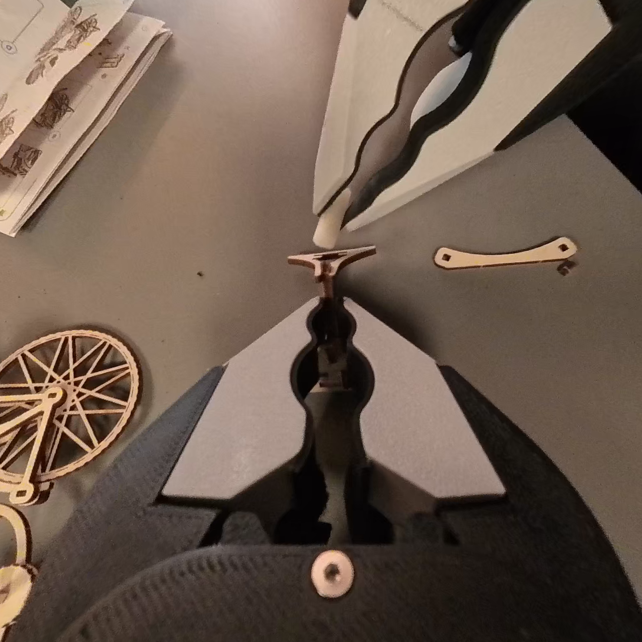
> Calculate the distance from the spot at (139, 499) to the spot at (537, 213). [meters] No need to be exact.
~0.18 metres
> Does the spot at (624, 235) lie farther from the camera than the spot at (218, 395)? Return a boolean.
True
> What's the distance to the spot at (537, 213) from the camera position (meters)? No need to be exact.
~0.15 metres
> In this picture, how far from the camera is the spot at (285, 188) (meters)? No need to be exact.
~0.18 metres
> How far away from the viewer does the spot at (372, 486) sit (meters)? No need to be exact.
~0.07 metres
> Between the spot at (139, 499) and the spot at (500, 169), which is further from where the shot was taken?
The spot at (500, 169)
